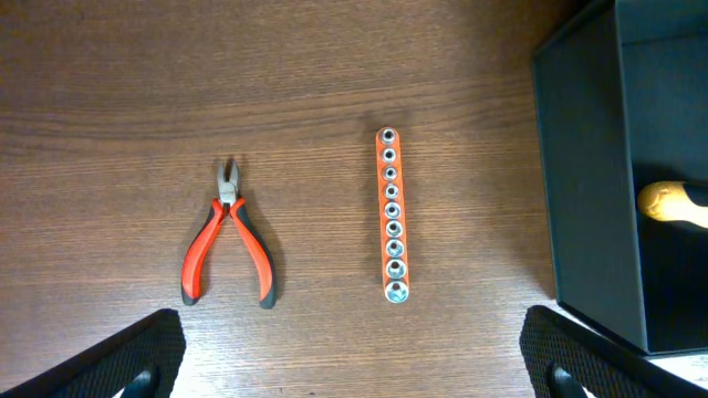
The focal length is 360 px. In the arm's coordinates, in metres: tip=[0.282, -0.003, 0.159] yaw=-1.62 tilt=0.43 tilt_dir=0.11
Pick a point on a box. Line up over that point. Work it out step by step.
Box: at (621, 65)
Where the gripper would land: (369, 237)
Offset right in the picture: about 0.123 m
Offset up in the picture: about 0.097 m
Picture right, in the arm's axes = (cos(yaw), sin(yaw)) = (cos(-1.62), sin(-1.62)) = (-0.049, -0.999)
Picture up, in the arm's axes = (-sin(yaw), cos(yaw)) = (0.999, -0.049)
Move = offset right * picture right + offset up * picture up = 0.123 * (-0.049, -0.999) + 0.097 * (0.999, -0.049) = (0.091, -0.128) m
New position = tip + move = (0.282, -0.003) + (0.091, -0.128) = (0.373, -0.131) m
Distance to move = sqrt(0.091^2 + (-0.128)^2) = 0.157 m
Lined up before moving (within 0.02 m)? 0.157 >= 0.02, so no
